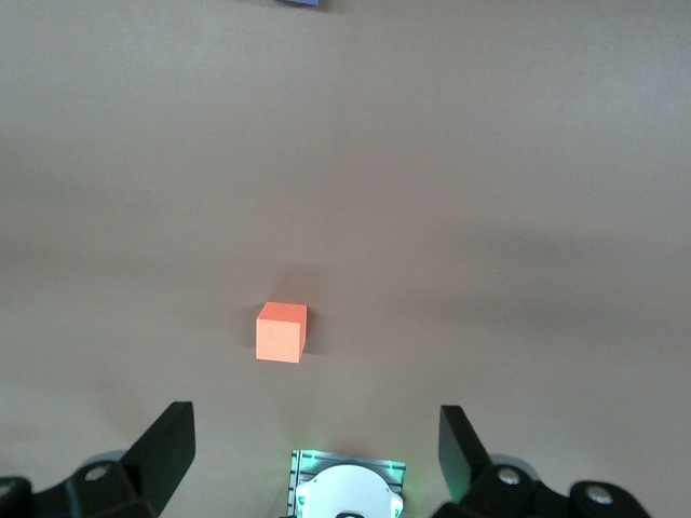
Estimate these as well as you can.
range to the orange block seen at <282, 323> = 56.4 cm
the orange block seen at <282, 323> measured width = 6.6 cm
